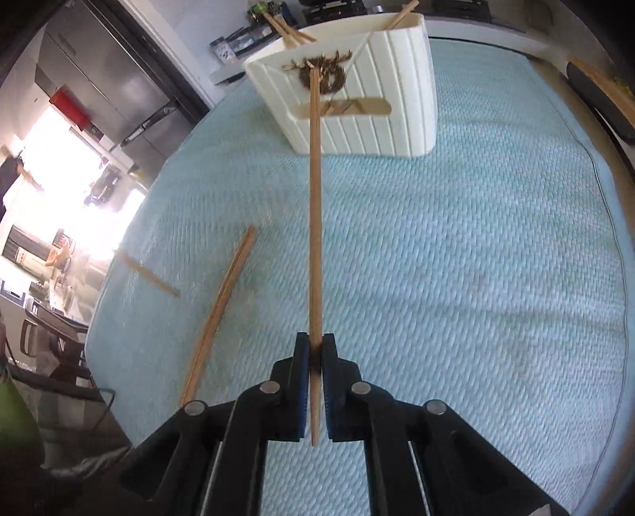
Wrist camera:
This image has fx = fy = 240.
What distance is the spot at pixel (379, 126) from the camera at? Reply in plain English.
Maybe 17.2 cm.

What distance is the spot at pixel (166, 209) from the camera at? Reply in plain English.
Maybe 33.1 cm.

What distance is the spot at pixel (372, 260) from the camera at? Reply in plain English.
Maybe 17.2 cm.

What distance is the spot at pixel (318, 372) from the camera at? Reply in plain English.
Maybe 10.8 cm.

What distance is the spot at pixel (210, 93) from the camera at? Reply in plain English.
Maybe 61.3 cm.

